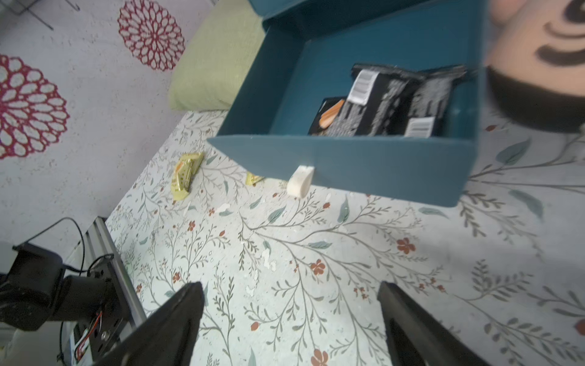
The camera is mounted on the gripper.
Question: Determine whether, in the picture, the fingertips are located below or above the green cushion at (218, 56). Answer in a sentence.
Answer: In the picture, the fingertips are below the green cushion at (218, 56).

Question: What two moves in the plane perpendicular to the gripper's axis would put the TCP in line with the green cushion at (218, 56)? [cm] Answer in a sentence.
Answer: To center the green cushion at (218, 56) on the tool axis, the gripper moves 12.5 cm left and 10.7 cm up.

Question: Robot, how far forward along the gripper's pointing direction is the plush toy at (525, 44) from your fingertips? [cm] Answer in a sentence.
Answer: The plush toy at (525, 44) lies ahead of the gripper tips, along the gripper axis, by 11.1 cm.

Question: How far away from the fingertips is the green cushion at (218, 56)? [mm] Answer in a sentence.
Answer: The distance separating the green cushion at (218, 56) from the fingertips is 372 mm.

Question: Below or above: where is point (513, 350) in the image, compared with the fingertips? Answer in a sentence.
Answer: In the image, point (513, 350) is below the fingertips.

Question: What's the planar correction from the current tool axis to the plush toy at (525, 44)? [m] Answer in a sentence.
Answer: The sideways and vertical offset from the gripper's axis to the plush toy at (525, 44) is 0.169 m right and 0.103 m up.

